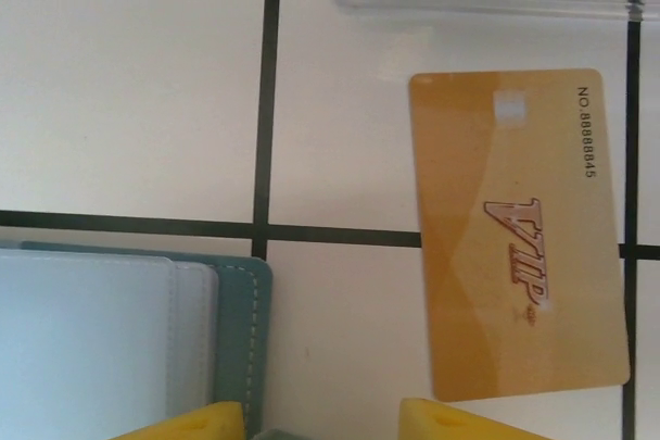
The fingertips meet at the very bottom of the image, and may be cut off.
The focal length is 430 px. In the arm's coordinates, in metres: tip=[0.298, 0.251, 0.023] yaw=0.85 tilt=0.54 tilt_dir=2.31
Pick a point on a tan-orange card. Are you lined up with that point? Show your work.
Tan-orange card: at (519, 234)
Going straight down, the gripper lands at: (317, 407)
Error right in the picture ≈ 0.054 m
Error up in the picture ≈ 0.043 m
Picture right, in the arm's axes = (cos(yaw), sin(yaw)) = (cos(0.85), sin(0.85)) = (0.660, 0.751)
Picture up, in the arm's axes = (-sin(yaw), cos(yaw)) = (-0.751, 0.660)
Move = error right × picture right + error up × picture up = 0.054 × (0.660, 0.751) + 0.043 × (-0.751, 0.660) = (0.003, 0.069) m
New position = tip + move = (0.298, 0.251) + (0.003, 0.069) = (0.301, 0.320) m
Length of the move = √(0.003² + 0.069²) = 0.069 m
Lined up (within 0.02 m)? 0.069 ≥ 0.02, so no
